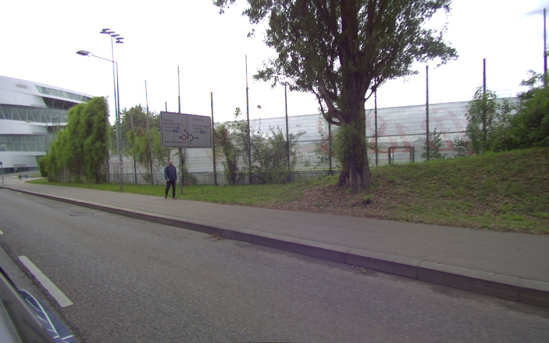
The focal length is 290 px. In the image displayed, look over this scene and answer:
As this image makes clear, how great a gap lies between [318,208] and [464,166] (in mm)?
4984

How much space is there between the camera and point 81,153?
94.9ft

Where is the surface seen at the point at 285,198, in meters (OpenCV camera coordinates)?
(0.55, 1.00, 10.30)

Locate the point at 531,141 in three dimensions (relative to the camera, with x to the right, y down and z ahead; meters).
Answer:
(8.55, -0.93, 9.32)

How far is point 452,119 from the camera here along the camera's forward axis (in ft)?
47.8

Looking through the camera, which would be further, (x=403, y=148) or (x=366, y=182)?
(x=403, y=148)

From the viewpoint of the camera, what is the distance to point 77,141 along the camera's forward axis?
29.0 metres

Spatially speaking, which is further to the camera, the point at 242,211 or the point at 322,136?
the point at 322,136

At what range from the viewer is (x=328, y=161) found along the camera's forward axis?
16.4 metres

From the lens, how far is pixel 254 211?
8.75 m

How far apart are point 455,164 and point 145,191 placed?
15476mm

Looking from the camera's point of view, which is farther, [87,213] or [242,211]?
[87,213]

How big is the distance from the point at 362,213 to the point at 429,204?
1903 millimetres

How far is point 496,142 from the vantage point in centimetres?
1142

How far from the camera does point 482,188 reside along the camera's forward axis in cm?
808

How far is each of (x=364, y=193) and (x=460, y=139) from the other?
882 cm

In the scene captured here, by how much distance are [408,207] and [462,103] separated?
32.4 feet

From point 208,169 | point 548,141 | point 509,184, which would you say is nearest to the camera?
point 509,184

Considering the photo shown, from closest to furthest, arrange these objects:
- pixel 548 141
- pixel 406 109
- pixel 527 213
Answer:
pixel 527 213 → pixel 548 141 → pixel 406 109

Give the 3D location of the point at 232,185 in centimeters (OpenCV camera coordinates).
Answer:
(-235, 90, 1762)

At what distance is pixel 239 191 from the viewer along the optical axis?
13438 mm

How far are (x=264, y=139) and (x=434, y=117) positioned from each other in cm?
934

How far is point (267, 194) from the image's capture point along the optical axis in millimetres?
12148
